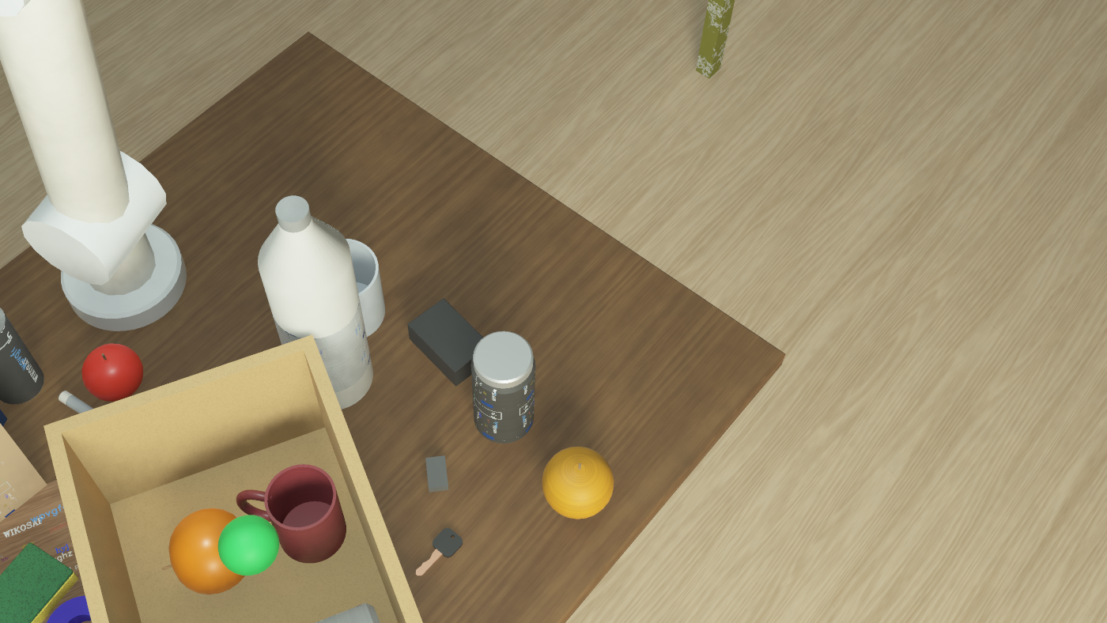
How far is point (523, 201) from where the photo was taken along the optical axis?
153.6 centimetres

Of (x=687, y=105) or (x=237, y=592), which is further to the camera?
(x=687, y=105)

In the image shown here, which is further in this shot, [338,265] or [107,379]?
[107,379]

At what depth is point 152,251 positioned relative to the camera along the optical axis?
142.6cm

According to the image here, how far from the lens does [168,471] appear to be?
130.4cm

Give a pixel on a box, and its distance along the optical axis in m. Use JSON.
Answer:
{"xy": [445, 340], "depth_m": 1.390}

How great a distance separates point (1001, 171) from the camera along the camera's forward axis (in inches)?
99.49

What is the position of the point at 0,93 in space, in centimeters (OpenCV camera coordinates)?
(-112.5, -44.3, 256.0)

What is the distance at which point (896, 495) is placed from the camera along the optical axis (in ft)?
7.047

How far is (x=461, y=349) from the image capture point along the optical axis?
1.384m

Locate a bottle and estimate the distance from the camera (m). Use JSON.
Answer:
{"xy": [317, 296], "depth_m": 1.185}

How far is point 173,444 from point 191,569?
0.134 m

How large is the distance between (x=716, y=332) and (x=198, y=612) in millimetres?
637

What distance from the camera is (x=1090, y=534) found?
212.1cm

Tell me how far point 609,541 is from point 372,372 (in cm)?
32.4

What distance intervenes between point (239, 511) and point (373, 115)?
0.553 meters

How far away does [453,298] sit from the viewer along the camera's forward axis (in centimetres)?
145.9

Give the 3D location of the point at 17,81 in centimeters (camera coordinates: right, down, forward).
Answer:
(-46.8, -20.0, 109.7)

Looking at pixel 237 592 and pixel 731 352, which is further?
pixel 731 352
